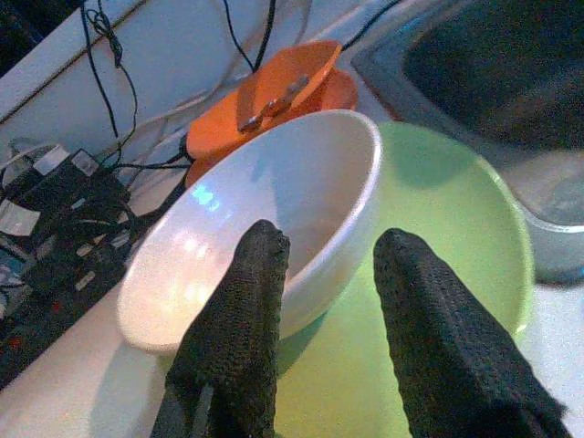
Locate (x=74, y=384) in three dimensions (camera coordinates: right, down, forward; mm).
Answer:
(-193, 145, 319)

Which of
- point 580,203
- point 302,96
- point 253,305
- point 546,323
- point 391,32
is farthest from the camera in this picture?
point 391,32

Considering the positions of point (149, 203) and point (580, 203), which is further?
point (149, 203)

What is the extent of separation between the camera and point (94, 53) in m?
0.509

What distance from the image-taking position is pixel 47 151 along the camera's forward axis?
0.588 m

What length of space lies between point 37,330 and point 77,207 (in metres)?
0.207

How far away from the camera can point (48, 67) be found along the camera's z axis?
513mm

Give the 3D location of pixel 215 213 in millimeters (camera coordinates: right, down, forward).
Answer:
(-53, -4, 249)

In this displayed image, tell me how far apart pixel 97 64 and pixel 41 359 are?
1.294 feet

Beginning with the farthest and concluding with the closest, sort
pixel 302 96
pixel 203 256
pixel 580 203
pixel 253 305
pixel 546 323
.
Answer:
pixel 302 96 > pixel 203 256 > pixel 580 203 > pixel 546 323 > pixel 253 305

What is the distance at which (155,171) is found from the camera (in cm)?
59.7

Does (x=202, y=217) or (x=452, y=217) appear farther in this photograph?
(x=202, y=217)

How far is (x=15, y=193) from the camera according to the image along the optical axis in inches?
21.36

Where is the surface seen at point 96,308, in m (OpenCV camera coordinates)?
(-0.220, 0.099, 0.405)

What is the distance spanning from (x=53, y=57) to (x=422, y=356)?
0.617 m

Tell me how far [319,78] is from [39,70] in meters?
0.438

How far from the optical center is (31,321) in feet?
1.316

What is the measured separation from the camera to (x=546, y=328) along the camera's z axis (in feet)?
0.478

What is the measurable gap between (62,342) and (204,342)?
0.422 meters

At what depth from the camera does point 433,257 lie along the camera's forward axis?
3.13 inches

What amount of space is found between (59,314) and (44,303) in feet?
0.076

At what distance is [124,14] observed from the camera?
47.4 cm

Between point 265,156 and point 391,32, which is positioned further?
point 391,32
